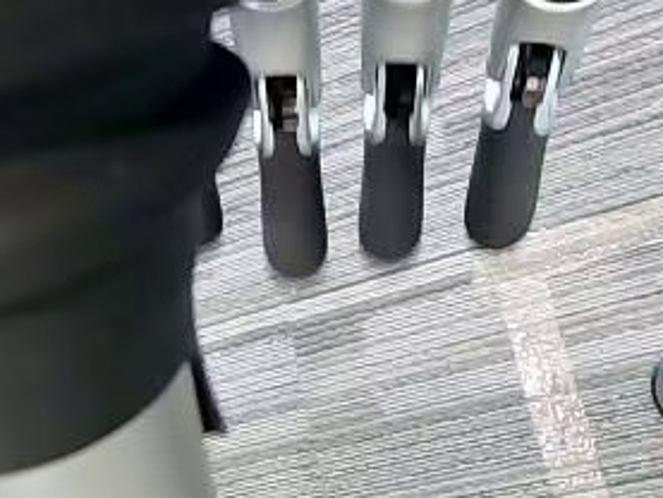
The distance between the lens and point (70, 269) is 5.9 centimetres.
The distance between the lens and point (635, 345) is 54.7 centimetres.
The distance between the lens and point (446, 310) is 59.9 centimetres.
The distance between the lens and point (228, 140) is 6.6 centimetres.
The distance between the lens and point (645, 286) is 54.7 centimetres.
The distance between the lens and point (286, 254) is 17.0 centimetres.
